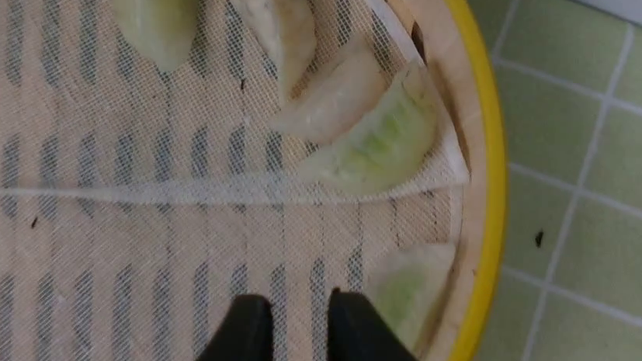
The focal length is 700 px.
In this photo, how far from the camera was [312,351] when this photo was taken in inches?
10.04

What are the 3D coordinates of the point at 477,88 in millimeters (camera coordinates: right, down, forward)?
(52, -31, 241)

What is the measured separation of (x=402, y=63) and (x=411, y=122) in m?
0.024

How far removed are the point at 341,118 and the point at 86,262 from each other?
0.106 m

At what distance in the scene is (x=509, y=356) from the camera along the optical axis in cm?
28.2

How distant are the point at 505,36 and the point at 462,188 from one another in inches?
3.30

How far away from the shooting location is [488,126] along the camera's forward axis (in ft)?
0.785

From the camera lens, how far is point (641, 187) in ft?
0.975

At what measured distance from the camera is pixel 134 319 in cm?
24.7

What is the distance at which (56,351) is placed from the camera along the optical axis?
0.796ft

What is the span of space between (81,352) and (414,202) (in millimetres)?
129

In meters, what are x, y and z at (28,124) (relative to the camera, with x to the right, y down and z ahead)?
(-0.106, -0.020, 0.249)

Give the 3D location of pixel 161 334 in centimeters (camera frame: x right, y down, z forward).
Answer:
(-5.7, 5.5, 24.8)

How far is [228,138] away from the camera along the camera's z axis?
25.8 centimetres

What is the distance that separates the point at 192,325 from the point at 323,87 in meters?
0.099

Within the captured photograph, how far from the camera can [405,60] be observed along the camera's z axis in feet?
0.857

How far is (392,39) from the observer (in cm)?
26.3

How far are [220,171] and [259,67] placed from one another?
0.042 metres
